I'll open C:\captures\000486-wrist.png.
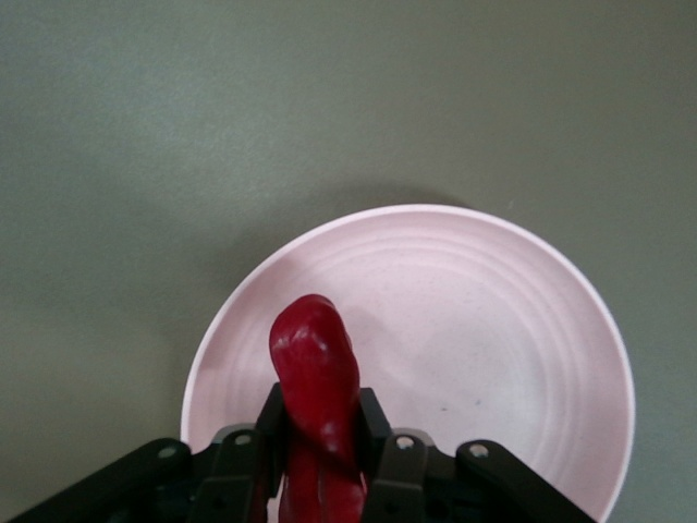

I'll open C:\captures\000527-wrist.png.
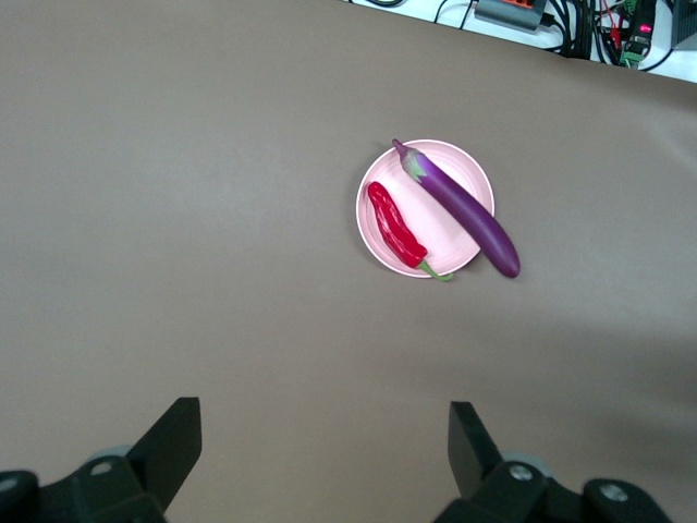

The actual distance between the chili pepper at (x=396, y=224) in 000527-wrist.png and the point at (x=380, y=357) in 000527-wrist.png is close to 205 millimetres.
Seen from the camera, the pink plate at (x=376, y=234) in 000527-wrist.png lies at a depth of 632 millimetres.
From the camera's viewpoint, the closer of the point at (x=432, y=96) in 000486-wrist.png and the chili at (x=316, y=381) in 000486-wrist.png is the chili at (x=316, y=381) in 000486-wrist.png.
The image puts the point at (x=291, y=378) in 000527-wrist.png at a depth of 653 millimetres.
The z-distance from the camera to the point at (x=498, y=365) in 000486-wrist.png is 204 millimetres.
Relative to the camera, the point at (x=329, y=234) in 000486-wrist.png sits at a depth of 179 millimetres.
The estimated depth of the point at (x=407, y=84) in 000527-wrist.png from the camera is 633 millimetres.
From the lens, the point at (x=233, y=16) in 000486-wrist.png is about 186 millimetres away.
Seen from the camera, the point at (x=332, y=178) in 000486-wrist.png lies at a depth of 197 millimetres.
